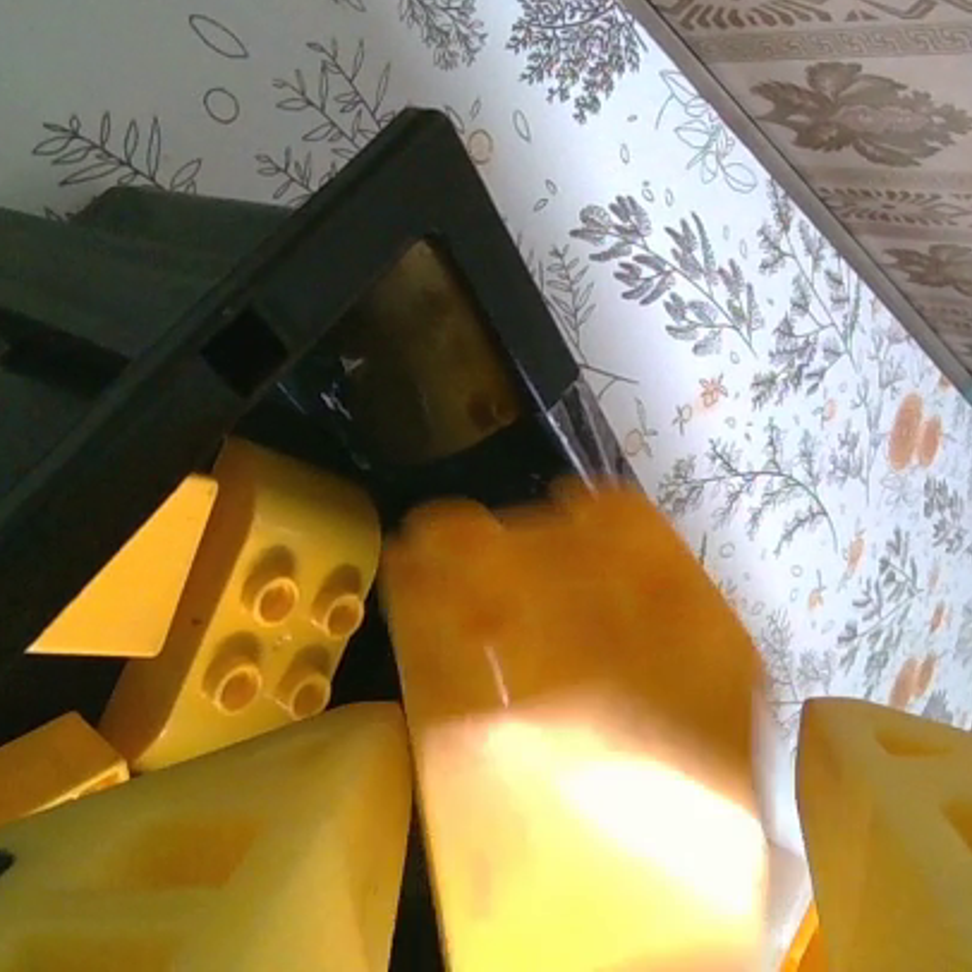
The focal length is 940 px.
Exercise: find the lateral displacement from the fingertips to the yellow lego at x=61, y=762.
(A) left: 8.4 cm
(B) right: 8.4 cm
(A)
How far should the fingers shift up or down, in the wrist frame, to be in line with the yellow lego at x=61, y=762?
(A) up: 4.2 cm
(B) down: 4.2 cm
(B)
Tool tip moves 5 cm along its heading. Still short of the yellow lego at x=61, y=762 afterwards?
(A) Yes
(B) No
(B)
